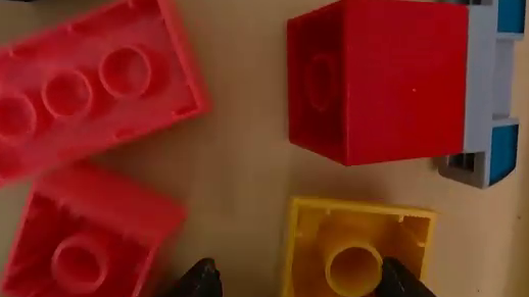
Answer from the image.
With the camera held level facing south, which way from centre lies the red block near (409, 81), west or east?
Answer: west
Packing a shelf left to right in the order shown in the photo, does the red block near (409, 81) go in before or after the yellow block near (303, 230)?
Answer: after
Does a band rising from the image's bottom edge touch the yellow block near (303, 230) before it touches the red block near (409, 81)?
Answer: yes
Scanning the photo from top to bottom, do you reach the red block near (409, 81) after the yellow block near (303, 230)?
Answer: no
